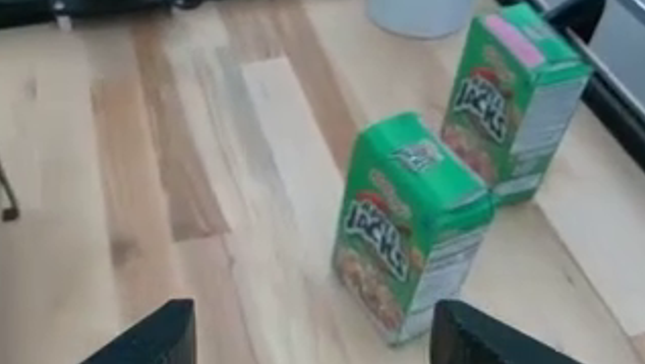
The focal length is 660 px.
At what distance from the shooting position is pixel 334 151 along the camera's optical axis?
1.736 ft

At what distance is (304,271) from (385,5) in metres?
0.304

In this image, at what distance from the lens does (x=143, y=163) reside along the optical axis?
505 millimetres

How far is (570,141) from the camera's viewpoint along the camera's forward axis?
21.90 inches

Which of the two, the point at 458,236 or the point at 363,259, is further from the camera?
the point at 363,259

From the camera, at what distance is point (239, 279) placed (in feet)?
1.435

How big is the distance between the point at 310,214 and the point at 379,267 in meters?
0.108

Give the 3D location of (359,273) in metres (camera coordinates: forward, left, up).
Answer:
(0.412, -0.022, -0.057)

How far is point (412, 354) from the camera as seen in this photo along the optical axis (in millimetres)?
408

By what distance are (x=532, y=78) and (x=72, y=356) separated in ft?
1.066

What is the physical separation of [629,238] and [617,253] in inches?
0.71

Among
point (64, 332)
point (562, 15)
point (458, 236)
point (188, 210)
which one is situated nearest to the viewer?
point (458, 236)

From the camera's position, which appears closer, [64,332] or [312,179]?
[64,332]

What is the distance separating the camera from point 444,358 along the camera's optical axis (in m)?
0.102

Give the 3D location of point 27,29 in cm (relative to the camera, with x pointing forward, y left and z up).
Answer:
(61.5, 28.4, 14.7)

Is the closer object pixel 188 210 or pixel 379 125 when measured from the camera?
pixel 379 125

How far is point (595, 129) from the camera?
568mm

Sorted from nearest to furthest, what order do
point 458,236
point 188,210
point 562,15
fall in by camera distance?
point 458,236
point 188,210
point 562,15

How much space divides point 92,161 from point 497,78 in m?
0.302

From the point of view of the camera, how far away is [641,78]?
2201mm

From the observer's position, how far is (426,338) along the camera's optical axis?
0.417m

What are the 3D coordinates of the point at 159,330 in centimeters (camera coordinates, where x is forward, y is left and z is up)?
(8.9, 2.3, -2.1)

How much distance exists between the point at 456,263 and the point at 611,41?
2216mm
